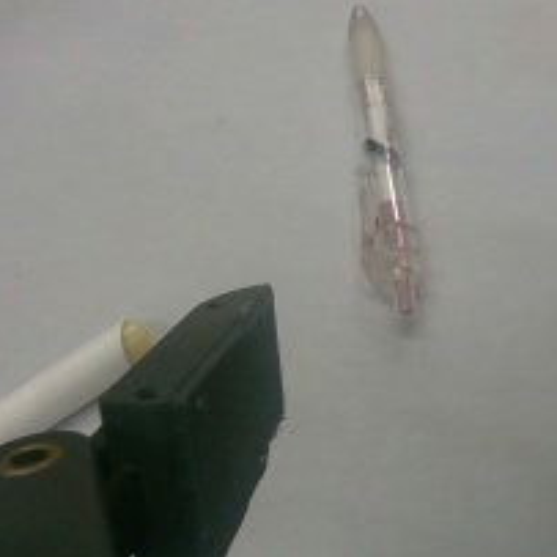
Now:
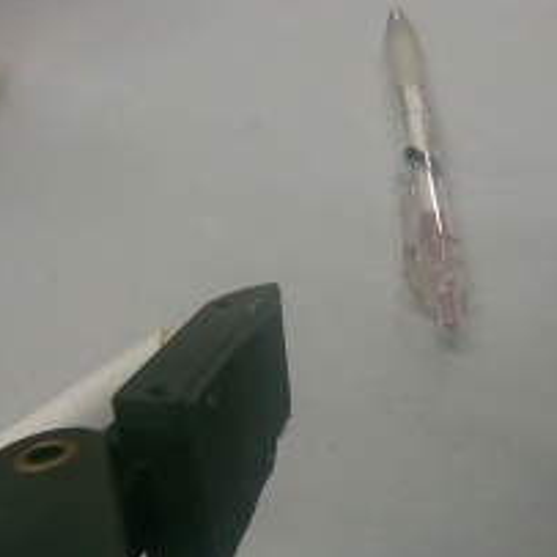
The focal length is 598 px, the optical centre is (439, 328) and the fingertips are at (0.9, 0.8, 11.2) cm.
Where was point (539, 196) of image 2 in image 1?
[497, 186]
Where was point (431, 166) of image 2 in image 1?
[390, 158]
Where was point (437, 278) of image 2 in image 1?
[393, 266]
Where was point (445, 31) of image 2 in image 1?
[408, 26]
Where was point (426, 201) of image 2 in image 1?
[384, 191]
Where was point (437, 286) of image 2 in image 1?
[393, 273]
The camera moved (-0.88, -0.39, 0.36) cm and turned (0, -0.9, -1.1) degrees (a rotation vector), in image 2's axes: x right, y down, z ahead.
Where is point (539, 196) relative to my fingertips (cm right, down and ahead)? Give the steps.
Match in image 1: (497, 186)
Lens distortion: small
Corrected for the turn = (497, 186) rotated by (0, 0.9, 1.1) degrees = (509, 187)
Disparity in x = 509 - 539 = -30 px
Pixels from centre = 509 - 439 = 70 px
Depth = (focal length * move right - pixels from centre * move ahead) / disparity = (598 * (-0.88) - 70 * 0.36) / (-30) = (-526.24 - 25.2) / (-30) = -551.44 / (-30) = 18.4 cm
Right of the camera = (x - centre x) * depth / focal length = (539 - 439) * 18.4 / 598 = 3.1 cm
Down from the camera = (y - centre y) * depth / focal length = (196 - 328) * 18.4 / 598 = -4.1 cm
From the fingertips = (right, down, depth) - fingertips = (3.1, -4.1, 18.4) - (0.9, 0.8, 11.2) = (2.2, -4.9, 7.2) cm
Would the fingertips close on that exact spot? no
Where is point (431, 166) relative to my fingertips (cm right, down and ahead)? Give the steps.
Match in image 1: (390, 158)
Lens distortion: small
Corrected for the turn = (390, 158) rotated by (0, 0.9, 1.1) degrees = (403, 157)
Disparity in x = 403 - 431 = -28 px
Pixels from centre = 403 - 439 = -36 px
Depth = (focal length * move right - pixels from centre * move ahead) / disparity = (598 * (-0.88) - (-36) * 0.36) / (-28) = (-526.24 - (-12.96)) / (-28) = -513.28 / (-28) = 18.3 cm
Right of the camera = (x - centre x) * depth / focal length = (431 - 439) * 18.3 / 598 = -0.2 cm
Down from the camera = (y - centre y) * depth / focal length = (166 - 328) * 18.3 / 598 = -5.0 cm
From the fingertips = (right, down, depth) - fingertips = (-0.2, -5.0, 18.3) - (0.9, 0.8, 11.2) = (-1.1, -5.8, 7.1) cm
Would the fingertips close on that exact spot? no
